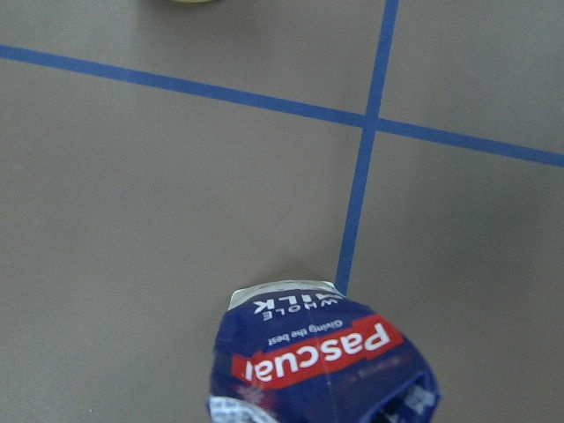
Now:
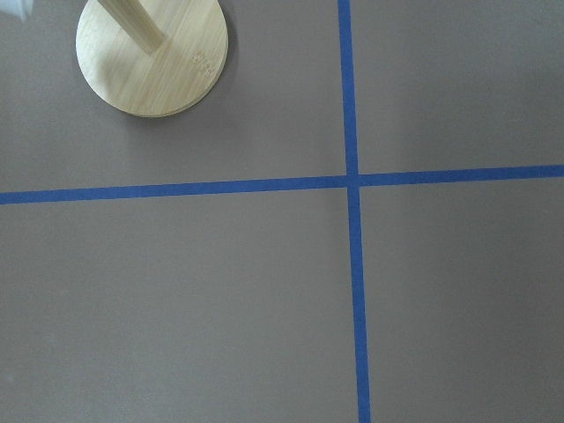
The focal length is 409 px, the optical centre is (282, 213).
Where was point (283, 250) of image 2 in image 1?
[277, 178]
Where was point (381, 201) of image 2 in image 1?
[395, 151]
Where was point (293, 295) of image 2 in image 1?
[276, 230]
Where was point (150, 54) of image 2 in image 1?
out of view
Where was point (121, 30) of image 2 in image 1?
out of view
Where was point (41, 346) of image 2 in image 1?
out of view
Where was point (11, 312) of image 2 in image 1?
out of view
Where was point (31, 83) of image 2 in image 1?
out of view
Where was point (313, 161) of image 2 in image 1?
[332, 92]
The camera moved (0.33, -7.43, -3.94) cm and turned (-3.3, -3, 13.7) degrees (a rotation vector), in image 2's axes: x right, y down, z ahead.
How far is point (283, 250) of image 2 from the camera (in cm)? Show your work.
Same point in image 1: (277, 178)
Lens distortion: small
With the camera's turn undone = (277, 178) rotated by (3.3, 3, -13.7) degrees = (287, 154)
Parallax in y = 154 − 250 = -96 px
Pixels from centre = 154 − 213 = -59 px
Depth = (focal length × move down − pixels from centre × move ahead) ÷ parallax = (409 × (-7.43) − (-59) × (-3.94)) ÷ (-96) = (-3038.87 − 232.46) ÷ (-96) = -3271.33 ÷ (-96) = 34.1 cm
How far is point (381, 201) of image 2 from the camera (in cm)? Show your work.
Same point in image 1: (395, 151)
Lens distortion: small
With the camera's turn undone = (395, 151) rotated by (3.3, 3, -13.7) degrees = (398, 97)
Parallax in y = 97 − 201 = -104 px
Pixels from centre = 97 − 213 = -116 px
Depth = (focal length × move down − pixels from centre × move ahead) ÷ parallax = (409 × (-7.43) − (-116) × (-3.94)) ÷ (-104) = (-3038.87 − 457.04) ÷ (-104) = -3495.91 ÷ (-104) = 33.6 cm
